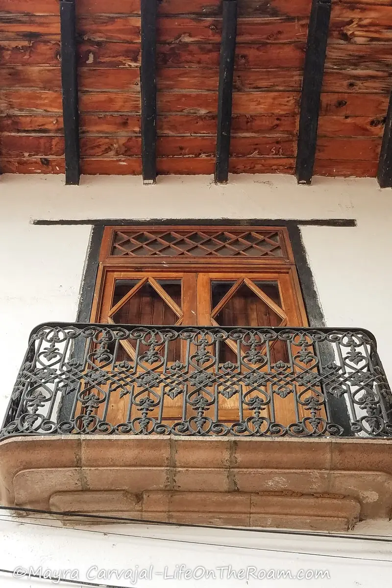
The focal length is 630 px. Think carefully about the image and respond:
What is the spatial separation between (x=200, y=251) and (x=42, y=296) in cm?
126

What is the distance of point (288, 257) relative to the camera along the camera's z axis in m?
4.79

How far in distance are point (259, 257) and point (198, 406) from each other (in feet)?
6.10

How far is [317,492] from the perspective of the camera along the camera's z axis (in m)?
3.14

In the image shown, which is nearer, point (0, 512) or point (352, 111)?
point (0, 512)

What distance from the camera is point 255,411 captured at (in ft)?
10.4

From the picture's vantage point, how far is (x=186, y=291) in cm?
450

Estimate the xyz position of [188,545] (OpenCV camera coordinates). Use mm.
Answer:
(-37, 1221, 3084)

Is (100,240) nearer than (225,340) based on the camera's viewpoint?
No

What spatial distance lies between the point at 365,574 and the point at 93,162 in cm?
402

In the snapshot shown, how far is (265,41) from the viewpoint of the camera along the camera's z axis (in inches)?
203

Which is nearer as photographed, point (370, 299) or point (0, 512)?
point (0, 512)

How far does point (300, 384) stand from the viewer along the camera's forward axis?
3404 millimetres

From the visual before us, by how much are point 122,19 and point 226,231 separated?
1.90 m

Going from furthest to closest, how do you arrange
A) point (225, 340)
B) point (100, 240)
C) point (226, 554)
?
1. point (100, 240)
2. point (225, 340)
3. point (226, 554)

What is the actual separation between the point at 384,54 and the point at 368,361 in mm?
2953

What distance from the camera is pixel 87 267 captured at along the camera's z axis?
4.63 meters

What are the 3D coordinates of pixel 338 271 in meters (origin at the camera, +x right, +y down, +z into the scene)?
(1.03, -0.16, 4.60)

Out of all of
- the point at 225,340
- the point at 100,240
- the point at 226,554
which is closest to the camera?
the point at 226,554

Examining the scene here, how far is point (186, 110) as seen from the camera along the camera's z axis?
214 inches

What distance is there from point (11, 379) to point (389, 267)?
2.75 meters

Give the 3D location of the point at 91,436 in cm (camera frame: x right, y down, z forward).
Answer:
(-50, 69, 306)

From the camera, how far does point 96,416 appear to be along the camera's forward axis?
315cm
